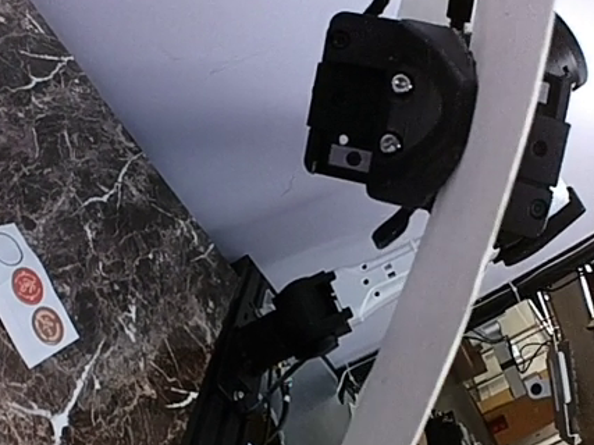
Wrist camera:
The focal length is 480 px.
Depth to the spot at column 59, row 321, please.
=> 348 mm from the camera.
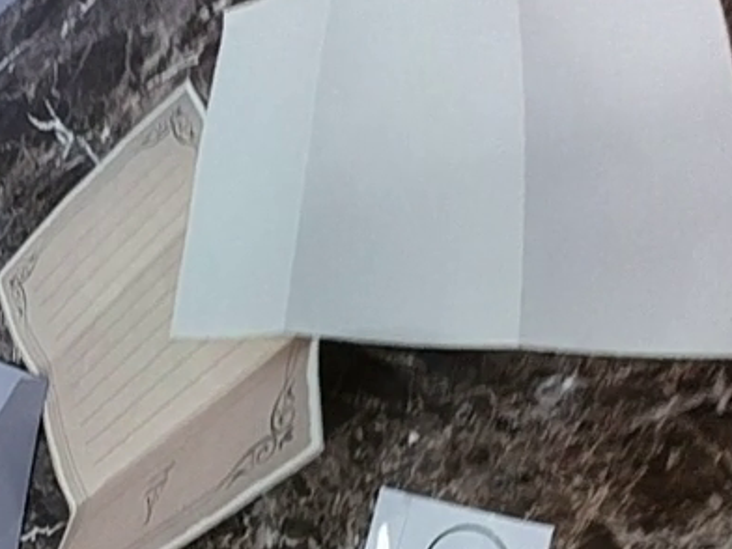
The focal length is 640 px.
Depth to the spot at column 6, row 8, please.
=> 513 mm from the camera.
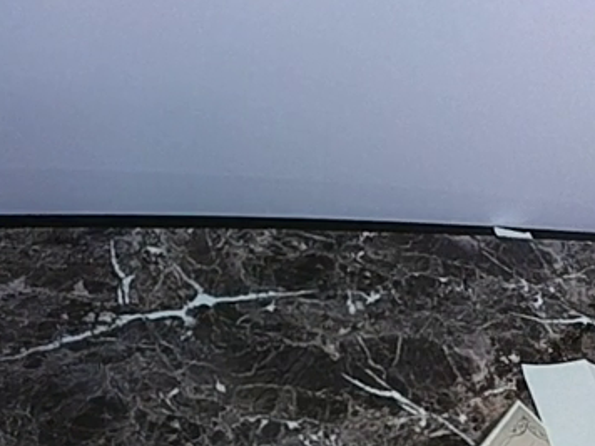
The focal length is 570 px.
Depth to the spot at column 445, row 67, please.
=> 523 mm from the camera.
